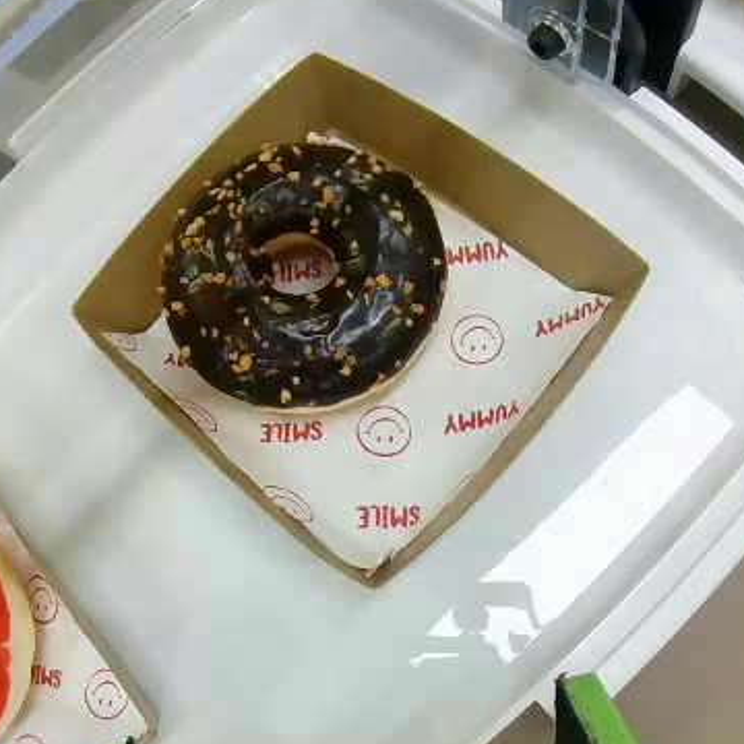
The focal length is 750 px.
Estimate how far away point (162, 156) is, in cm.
27.5
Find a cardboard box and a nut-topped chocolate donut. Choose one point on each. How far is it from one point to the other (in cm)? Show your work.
Cardboard box: at (321, 96), depth ~ 24.0 cm
Nut-topped chocolate donut: at (269, 346), depth ~ 22.3 cm
Offset across the image ~ 9.6 cm
Depth offset = 24.0 - 22.3 = 1.7 cm
Straight-line distance = sqrt(offset across the image**2 + depth offset**2) = sqrt(9.6**2 + 1.7**2) = 9.7 cm
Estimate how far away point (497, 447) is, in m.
0.230
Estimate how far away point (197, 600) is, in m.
0.251
